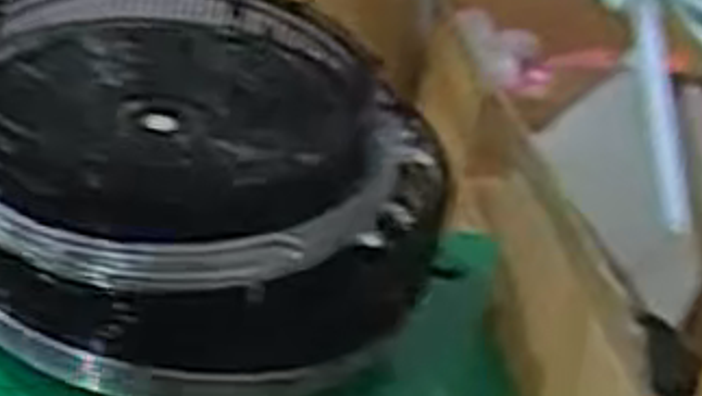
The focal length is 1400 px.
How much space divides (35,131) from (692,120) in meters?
0.598

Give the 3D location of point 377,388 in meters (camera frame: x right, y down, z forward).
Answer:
(0.021, 0.155, 1.155)

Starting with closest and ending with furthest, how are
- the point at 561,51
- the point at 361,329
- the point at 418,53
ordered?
1. the point at 361,329
2. the point at 561,51
3. the point at 418,53

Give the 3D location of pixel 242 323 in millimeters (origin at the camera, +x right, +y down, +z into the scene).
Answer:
(-84, 96, 1080)

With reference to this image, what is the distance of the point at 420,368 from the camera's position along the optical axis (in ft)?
3.866

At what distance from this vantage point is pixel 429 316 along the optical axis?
117.5 centimetres

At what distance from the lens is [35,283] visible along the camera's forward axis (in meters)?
1.088

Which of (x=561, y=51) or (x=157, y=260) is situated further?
(x=561, y=51)

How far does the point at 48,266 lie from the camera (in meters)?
1.070

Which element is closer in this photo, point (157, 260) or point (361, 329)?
point (157, 260)

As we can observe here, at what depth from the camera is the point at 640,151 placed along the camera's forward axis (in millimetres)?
1215

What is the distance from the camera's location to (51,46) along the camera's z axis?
48.99 inches

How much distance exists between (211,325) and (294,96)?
23.4 centimetres

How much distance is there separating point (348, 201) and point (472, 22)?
64.18 inches

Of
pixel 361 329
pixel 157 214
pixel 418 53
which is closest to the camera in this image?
pixel 157 214

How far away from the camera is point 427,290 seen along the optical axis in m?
1.179

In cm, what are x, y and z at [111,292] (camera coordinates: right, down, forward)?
(-18.1, 7.2, 105.6)

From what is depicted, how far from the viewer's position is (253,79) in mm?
1234

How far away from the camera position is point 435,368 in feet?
3.880

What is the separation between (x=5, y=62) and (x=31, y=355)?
290mm

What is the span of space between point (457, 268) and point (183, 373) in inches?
10.07

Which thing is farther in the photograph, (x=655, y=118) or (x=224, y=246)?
(x=655, y=118)

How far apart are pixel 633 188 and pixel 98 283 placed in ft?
1.540
